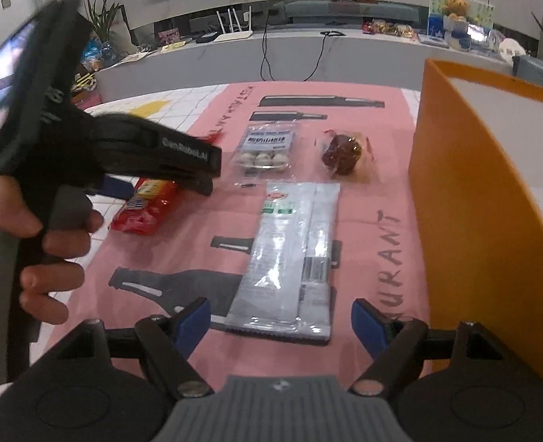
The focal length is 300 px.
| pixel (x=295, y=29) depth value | 130.9 centimeters |
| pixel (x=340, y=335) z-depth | 16.0 centimeters |
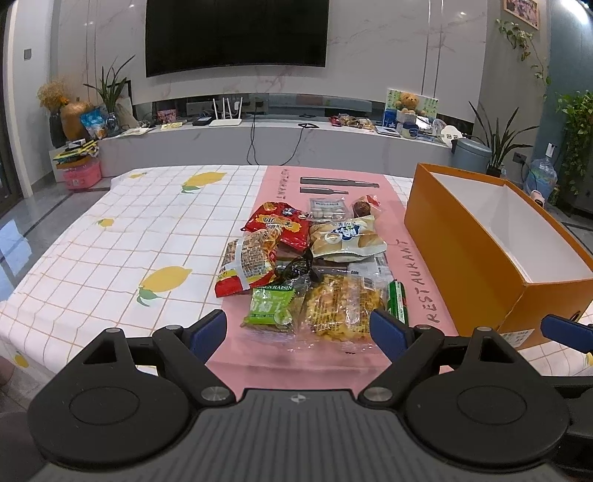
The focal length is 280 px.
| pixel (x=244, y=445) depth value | 4.6 centimeters |
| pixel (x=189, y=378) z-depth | 6.5 centimeters |
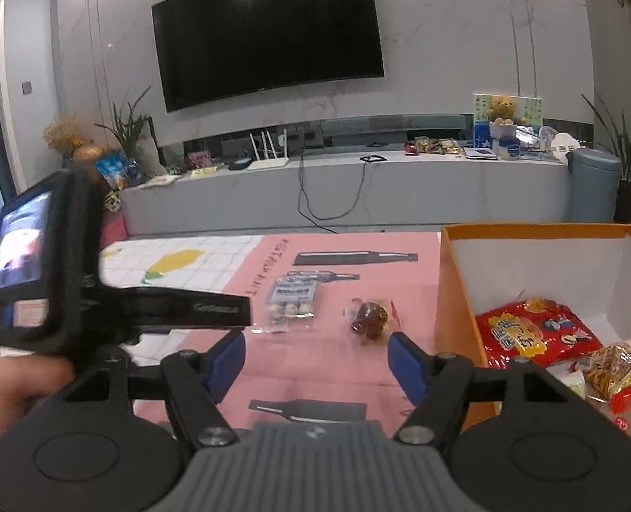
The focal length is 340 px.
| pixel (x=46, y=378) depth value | 11.8 centimeters |
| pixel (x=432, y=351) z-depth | 29.2 centimeters |
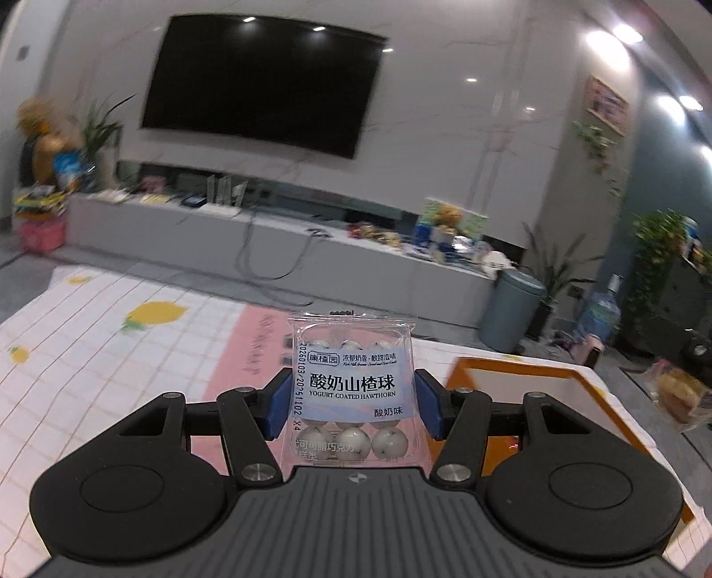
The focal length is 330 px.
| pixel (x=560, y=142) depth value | 159.7 centimeters |
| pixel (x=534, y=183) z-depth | 169.7 centimeters |
